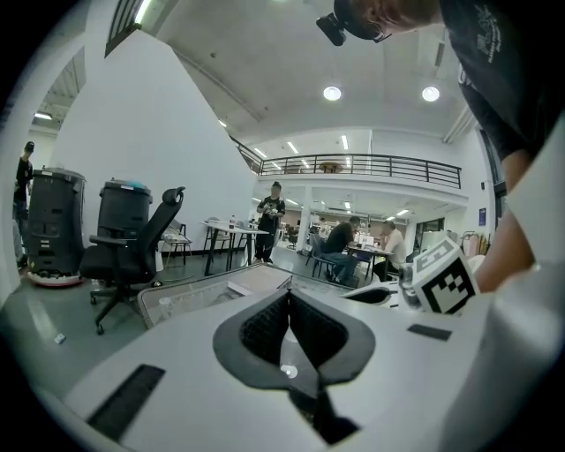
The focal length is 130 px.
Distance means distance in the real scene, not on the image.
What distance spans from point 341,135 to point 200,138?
5940 mm

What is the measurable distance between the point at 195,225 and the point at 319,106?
603.7 cm

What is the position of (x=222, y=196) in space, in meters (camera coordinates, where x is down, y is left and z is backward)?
(-0.628, 1.327, -2.698)

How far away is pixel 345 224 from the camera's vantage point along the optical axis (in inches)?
80.98

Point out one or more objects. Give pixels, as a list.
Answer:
- office chair [133,252]

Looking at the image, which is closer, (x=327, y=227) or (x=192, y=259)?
(x=192, y=259)

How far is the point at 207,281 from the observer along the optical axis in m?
0.431

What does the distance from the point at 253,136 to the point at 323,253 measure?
6878 millimetres

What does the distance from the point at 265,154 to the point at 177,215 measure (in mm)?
7680

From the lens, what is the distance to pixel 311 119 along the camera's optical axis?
460.5 centimetres

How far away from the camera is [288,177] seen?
4.804 meters

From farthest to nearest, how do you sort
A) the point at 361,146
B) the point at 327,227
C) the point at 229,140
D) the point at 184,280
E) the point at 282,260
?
the point at 361,146 > the point at 327,227 > the point at 282,260 > the point at 229,140 > the point at 184,280

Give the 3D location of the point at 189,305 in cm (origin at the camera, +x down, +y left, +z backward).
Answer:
(21.7, 25.5, -28.2)

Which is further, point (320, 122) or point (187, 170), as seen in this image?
point (320, 122)

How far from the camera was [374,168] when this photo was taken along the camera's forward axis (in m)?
3.941

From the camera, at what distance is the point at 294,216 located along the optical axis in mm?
7405

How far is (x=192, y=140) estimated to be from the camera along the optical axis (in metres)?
1.831

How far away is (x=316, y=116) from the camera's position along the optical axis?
14.659 feet
